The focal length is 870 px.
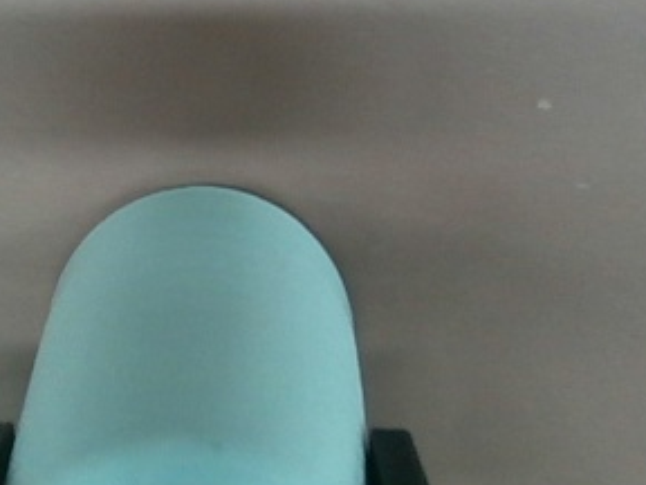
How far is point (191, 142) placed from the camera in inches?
7.20

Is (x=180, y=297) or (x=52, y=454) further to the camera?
(x=180, y=297)

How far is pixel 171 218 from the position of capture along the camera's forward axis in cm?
17.5

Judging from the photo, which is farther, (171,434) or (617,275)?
(617,275)

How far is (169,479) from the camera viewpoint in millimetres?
119

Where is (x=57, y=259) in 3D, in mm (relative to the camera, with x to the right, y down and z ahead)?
(-59, 4, 189)

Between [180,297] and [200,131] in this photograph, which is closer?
[180,297]

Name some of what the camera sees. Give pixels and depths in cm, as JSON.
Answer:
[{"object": "mint green cup", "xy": [185, 465], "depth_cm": 12.0}]

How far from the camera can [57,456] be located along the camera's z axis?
124 mm

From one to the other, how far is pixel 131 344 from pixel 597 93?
0.11 metres

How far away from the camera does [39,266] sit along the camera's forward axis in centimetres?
18.9

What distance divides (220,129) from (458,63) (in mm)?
52

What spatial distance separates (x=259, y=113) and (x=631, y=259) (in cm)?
9.0

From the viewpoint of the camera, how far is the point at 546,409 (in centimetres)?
21.3

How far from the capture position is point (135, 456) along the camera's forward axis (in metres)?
0.12

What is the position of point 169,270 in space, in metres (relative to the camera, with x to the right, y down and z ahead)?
(-0.028, 0.005, 0.158)

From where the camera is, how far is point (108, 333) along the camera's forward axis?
145mm

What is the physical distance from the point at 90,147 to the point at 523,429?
12.0cm
